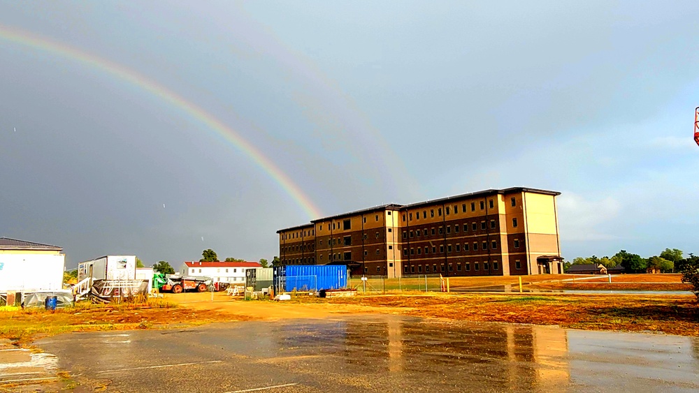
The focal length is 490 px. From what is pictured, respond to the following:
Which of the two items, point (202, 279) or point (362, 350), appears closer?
point (362, 350)

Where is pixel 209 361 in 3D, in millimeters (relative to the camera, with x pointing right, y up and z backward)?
(-3526, -4150, -12328)

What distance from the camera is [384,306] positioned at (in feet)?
109

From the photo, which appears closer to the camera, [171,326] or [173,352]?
[173,352]

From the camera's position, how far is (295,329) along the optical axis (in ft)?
65.5

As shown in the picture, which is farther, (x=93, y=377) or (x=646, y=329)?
(x=646, y=329)

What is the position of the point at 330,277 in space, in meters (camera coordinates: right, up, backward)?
(-2.30, -10.06, -60.81)

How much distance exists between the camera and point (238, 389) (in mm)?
8953

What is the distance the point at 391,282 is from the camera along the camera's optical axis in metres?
60.2

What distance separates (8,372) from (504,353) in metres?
11.7

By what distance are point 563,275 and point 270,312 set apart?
5434cm

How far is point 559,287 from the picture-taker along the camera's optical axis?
2007 inches

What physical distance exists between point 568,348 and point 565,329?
5.08m

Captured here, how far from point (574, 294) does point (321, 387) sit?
3411cm

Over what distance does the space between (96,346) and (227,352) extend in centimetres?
474

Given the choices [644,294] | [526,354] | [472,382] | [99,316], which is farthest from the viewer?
[644,294]

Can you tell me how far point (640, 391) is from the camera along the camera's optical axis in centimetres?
848

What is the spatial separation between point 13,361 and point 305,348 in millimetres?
7506

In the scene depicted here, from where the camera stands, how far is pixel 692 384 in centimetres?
901

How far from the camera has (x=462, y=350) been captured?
1352cm

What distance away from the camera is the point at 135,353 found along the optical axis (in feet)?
45.4

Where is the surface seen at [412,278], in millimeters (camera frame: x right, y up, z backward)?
(7213, -9405, -55875)

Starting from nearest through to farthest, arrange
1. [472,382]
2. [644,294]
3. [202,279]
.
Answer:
[472,382] → [644,294] → [202,279]
